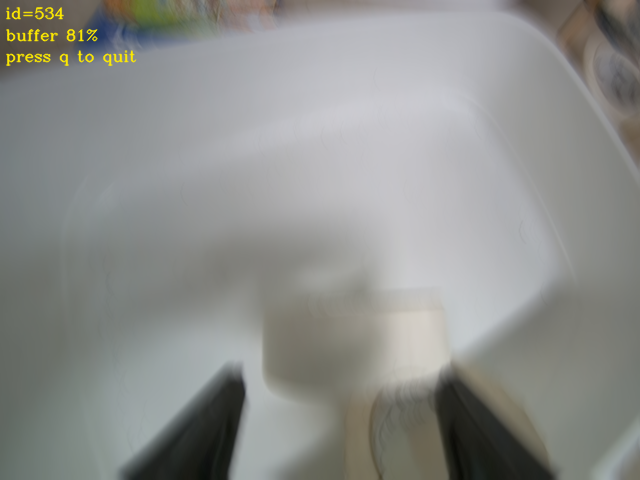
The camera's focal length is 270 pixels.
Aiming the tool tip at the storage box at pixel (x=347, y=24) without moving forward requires 0.1 centimetres to the left and 12.5 centimetres up.
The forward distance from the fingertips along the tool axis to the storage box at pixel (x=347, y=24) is 16.6 centimetres.
